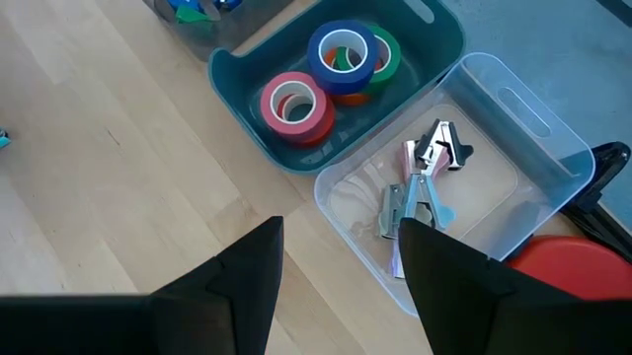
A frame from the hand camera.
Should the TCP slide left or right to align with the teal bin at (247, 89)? Left.
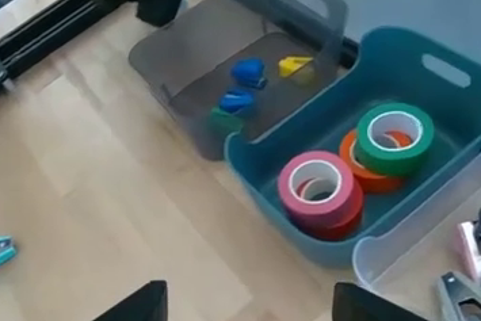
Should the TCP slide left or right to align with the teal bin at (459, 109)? Right.
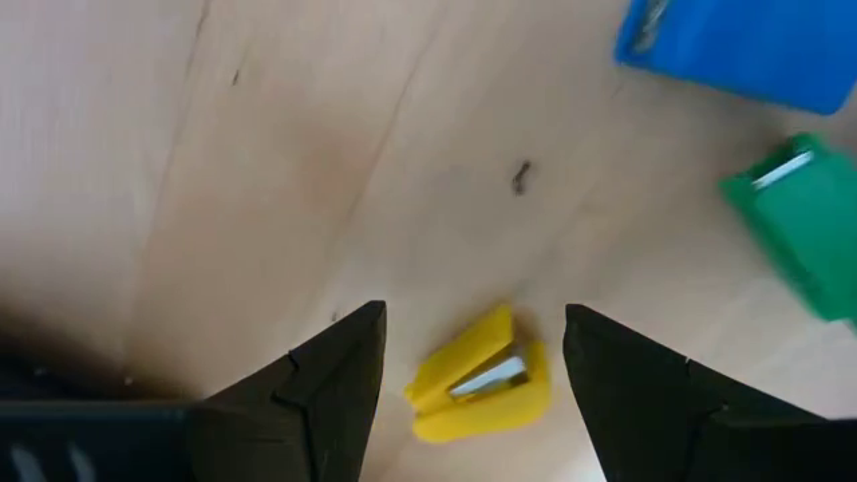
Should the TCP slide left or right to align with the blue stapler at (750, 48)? Right.
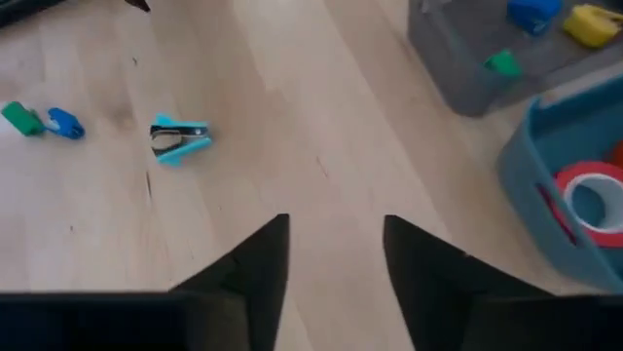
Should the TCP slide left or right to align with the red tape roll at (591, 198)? Right.
